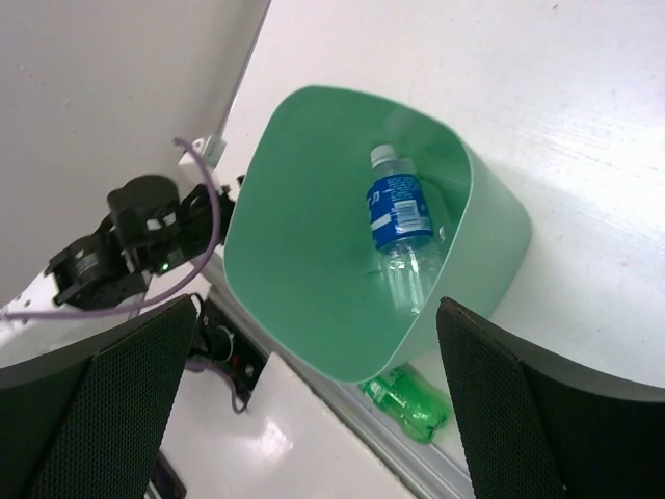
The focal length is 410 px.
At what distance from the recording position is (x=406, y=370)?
54.7 cm

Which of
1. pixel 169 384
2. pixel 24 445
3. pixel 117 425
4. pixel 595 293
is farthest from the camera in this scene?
pixel 595 293

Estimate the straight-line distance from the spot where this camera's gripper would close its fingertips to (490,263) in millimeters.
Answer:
248

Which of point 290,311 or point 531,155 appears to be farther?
point 531,155

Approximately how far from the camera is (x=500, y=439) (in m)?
0.093

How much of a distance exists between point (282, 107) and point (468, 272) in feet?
0.689

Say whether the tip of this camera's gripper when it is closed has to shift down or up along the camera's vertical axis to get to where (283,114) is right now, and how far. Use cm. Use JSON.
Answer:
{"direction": "up", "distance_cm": 14.1}

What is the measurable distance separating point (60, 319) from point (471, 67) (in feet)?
1.879

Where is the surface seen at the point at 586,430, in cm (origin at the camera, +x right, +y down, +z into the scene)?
(3.9, 2.7, 6.1)

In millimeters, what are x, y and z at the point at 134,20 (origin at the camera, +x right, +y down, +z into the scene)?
(-336, -400, 683)

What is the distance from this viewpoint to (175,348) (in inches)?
5.16

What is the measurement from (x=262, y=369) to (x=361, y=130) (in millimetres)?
469

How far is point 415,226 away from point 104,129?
631 mm

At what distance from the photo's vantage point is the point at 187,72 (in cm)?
78.9

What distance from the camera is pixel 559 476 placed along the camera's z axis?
0.070 meters

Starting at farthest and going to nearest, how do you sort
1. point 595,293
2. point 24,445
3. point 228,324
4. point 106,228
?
point 228,324, point 106,228, point 595,293, point 24,445

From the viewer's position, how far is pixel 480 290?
0.368 m

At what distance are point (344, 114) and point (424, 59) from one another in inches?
10.57

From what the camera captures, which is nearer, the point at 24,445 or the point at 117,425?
the point at 24,445

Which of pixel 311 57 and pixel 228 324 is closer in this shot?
pixel 311 57

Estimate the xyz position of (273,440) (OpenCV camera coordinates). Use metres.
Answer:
(-0.099, 0.309, 0.680)

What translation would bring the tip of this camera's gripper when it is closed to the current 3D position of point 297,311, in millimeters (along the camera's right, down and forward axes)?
(-28, 37, 248)

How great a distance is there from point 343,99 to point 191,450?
0.771 m

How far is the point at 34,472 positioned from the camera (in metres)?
0.071

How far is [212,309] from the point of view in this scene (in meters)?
0.798

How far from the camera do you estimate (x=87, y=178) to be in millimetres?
761

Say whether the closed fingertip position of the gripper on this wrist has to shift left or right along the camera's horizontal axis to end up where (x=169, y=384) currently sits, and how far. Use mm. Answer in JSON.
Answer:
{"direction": "left", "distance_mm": 45}
